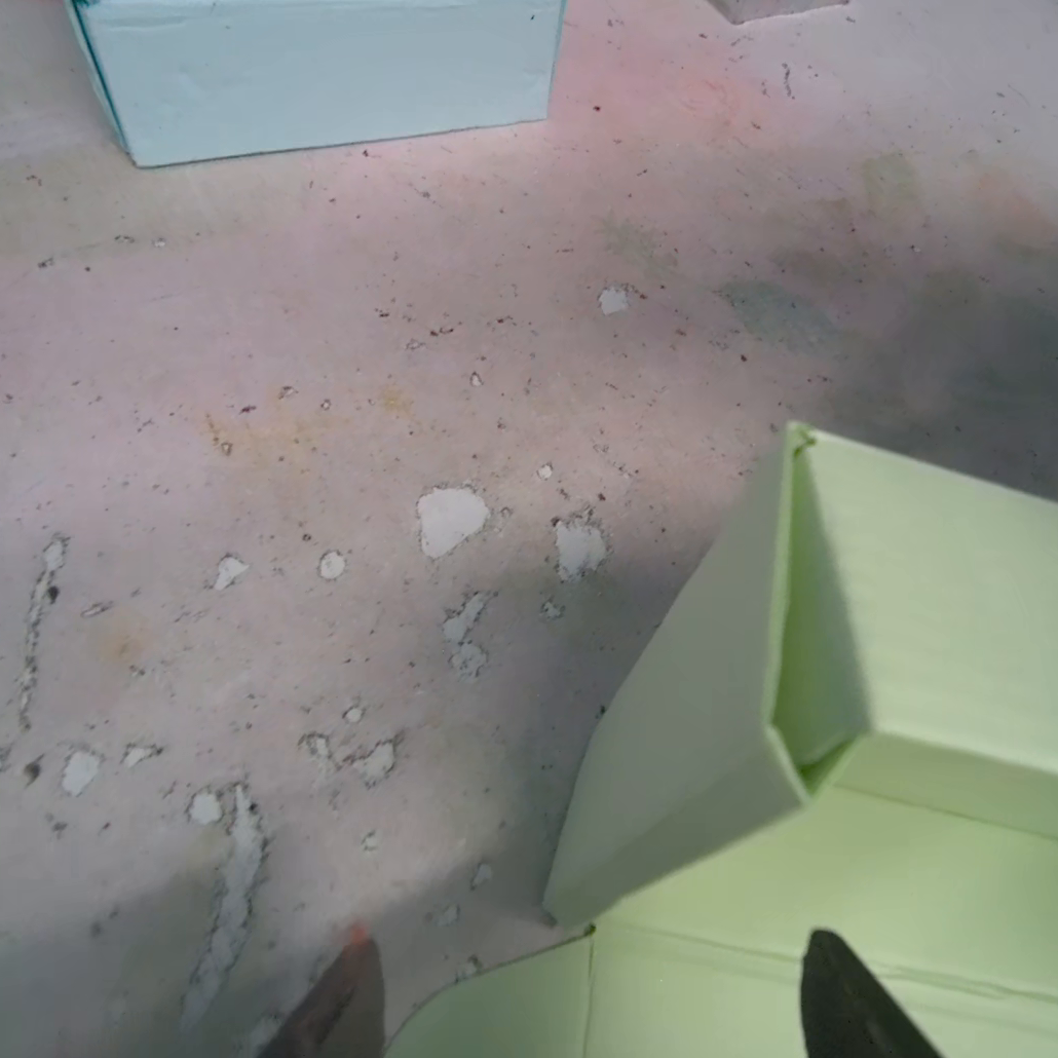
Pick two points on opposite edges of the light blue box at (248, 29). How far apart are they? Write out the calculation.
Actual size ≈ 15.1 cm
Endpoints: (74, 29), (560, 29)
Size in pixels = 560 − 74 = 486 px
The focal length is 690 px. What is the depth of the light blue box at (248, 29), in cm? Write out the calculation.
Depth = focal length × actual size ÷ size in pixels = 690 × 15.1 ÷ 486 = 21.4 cm
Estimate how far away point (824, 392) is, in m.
0.241
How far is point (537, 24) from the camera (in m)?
0.248
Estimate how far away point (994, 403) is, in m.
0.259
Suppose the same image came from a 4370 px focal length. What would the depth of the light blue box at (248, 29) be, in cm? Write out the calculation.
Depth = focal length × actual size ÷ size in pixels = 4370 × 15.1 ÷ 486 = 135.8 cm
